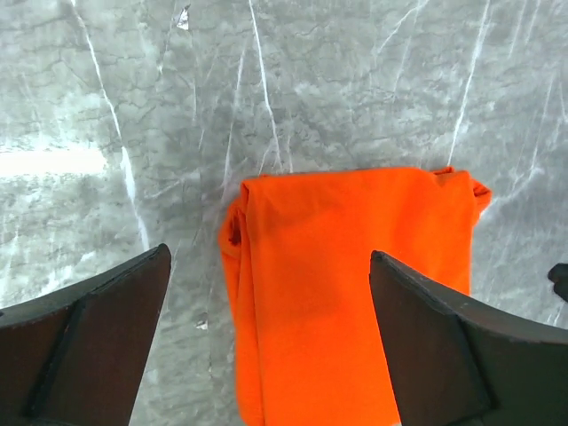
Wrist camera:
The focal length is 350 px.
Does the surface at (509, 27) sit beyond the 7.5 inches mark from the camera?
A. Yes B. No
A.
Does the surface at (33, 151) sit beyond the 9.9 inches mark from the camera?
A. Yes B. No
B.
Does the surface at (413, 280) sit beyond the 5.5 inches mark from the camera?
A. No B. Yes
A.
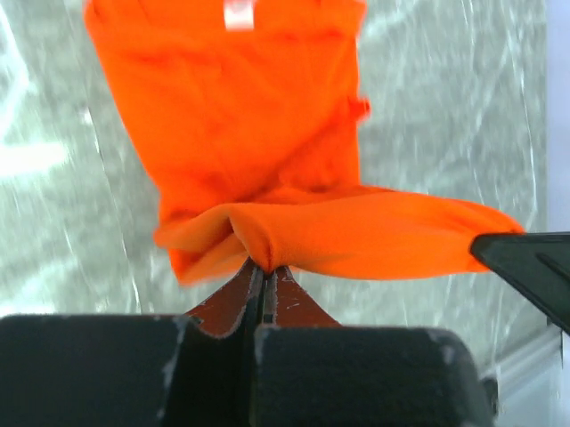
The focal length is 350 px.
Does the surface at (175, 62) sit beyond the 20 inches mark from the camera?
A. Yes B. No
B.
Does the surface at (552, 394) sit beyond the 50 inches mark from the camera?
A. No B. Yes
A.
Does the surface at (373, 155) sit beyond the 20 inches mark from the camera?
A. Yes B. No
B.
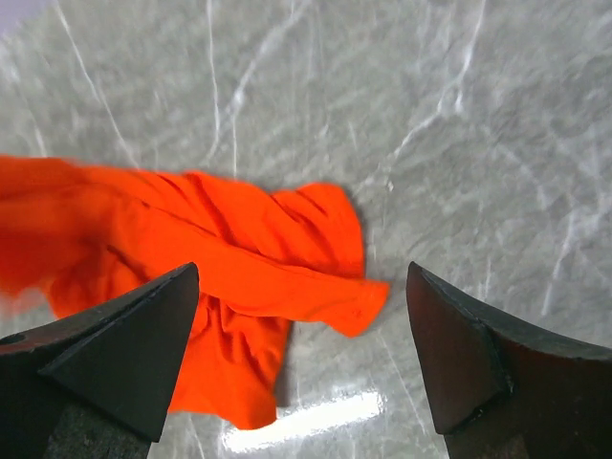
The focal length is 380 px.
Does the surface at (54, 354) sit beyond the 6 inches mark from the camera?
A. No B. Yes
A.
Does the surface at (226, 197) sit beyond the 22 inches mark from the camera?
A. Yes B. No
B.
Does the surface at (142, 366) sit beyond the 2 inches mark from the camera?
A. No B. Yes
B.
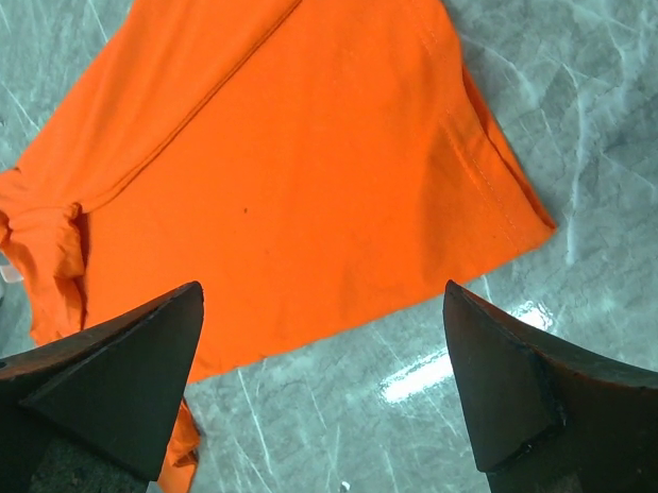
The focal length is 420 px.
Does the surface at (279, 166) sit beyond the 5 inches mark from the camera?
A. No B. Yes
B.
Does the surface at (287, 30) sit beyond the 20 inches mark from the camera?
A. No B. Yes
A.
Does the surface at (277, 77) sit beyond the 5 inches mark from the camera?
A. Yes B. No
A.
